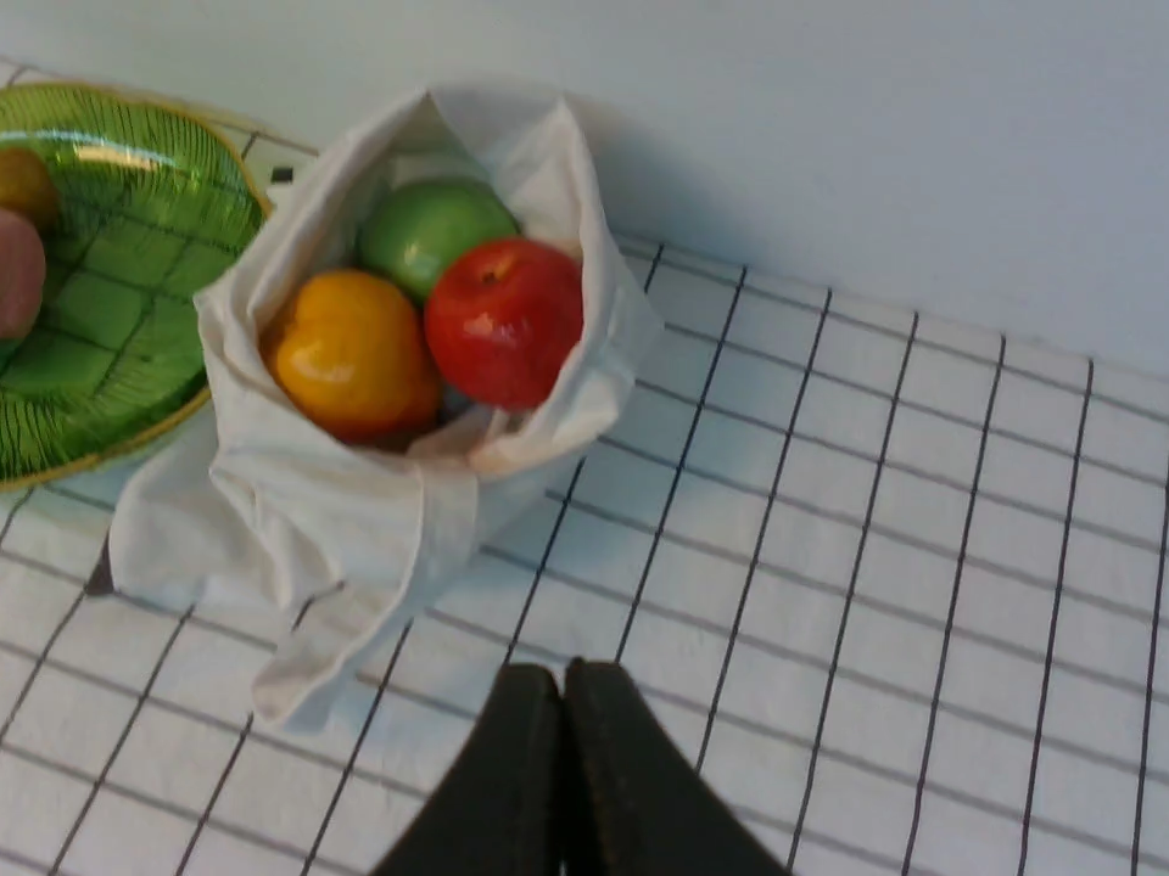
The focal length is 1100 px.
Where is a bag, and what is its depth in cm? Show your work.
Position in the image: (277, 518)
Opposite edges: (167, 606), (591, 159)
Size in pixels = √((591 - 167)² + (606 - 159)²) = 616 px
Physical size ≈ 27.7 cm
Depth = focal length · physical size / size in pixels = 1100 · 27.7 / 616 = 49.5 cm
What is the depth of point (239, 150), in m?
0.63
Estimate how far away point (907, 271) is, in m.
0.58
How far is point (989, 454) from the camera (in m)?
0.57
